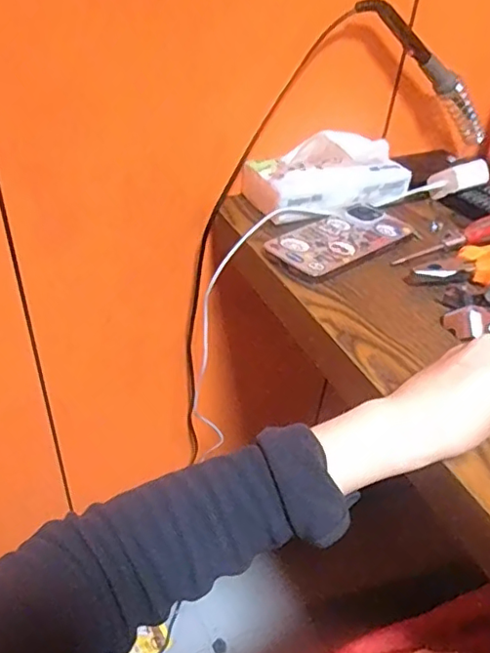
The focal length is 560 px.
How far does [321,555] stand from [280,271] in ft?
2.302

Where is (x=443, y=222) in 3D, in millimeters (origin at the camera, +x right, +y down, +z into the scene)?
(191, -99, 587)

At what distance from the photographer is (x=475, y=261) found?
20.04 inches

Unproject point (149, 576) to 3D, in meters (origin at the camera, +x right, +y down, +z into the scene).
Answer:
(-0.053, 0.139, 0.294)

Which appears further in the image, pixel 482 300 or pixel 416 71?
pixel 416 71

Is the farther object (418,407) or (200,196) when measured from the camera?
(200,196)

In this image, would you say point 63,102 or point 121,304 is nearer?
point 63,102

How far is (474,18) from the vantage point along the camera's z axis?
0.628 m

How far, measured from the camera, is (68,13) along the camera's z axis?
0.455m

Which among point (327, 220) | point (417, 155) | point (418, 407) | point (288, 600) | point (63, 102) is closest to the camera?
point (418, 407)

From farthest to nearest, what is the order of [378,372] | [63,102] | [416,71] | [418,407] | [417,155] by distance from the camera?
[417,155]
[416,71]
[63,102]
[378,372]
[418,407]

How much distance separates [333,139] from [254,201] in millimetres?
112

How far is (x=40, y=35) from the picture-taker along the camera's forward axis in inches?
17.57

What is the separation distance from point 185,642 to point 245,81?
0.875m

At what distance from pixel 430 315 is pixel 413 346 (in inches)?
1.69

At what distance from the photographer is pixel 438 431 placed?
0.337 m

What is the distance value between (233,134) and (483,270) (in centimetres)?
28.0

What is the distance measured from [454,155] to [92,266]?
431 mm

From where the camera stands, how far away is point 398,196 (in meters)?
0.604

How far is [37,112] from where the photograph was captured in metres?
0.479

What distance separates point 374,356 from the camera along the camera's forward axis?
0.431 meters

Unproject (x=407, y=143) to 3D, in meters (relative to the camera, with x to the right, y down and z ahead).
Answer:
(0.178, -0.201, 0.678)

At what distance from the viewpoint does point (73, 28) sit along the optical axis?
46.3 centimetres
